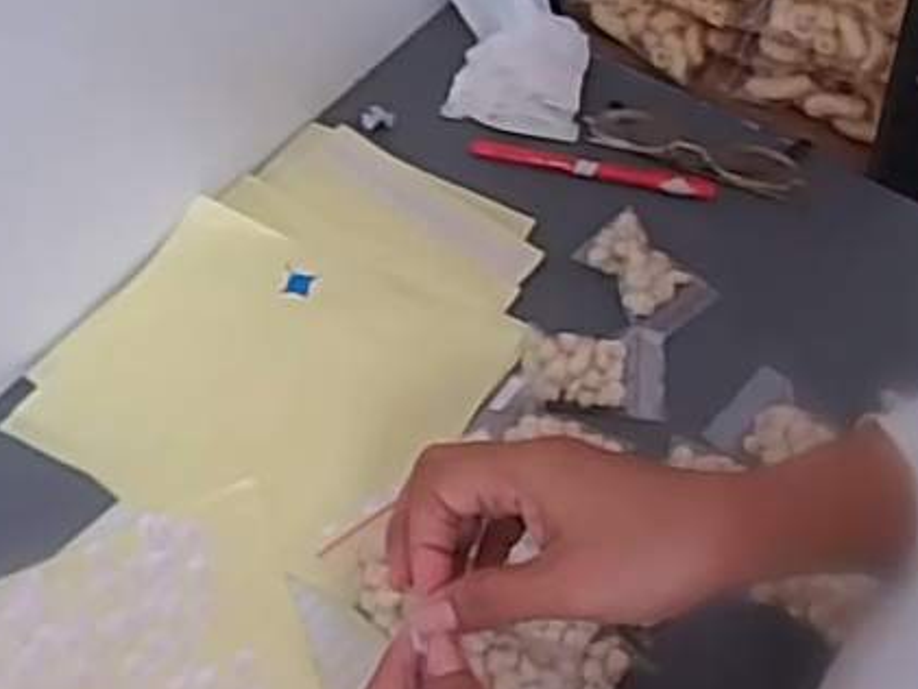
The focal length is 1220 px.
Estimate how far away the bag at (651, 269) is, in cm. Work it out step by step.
Edge pixels: (598, 229), (689, 320)
Physical size ≈ 6.9 cm
Size in the image = √((689 − 598)² + (320 − 229)²) = 129 px
Depth = focal length × physical size / size in the image = 1220 × 6.9 / 129 = 65.3 cm
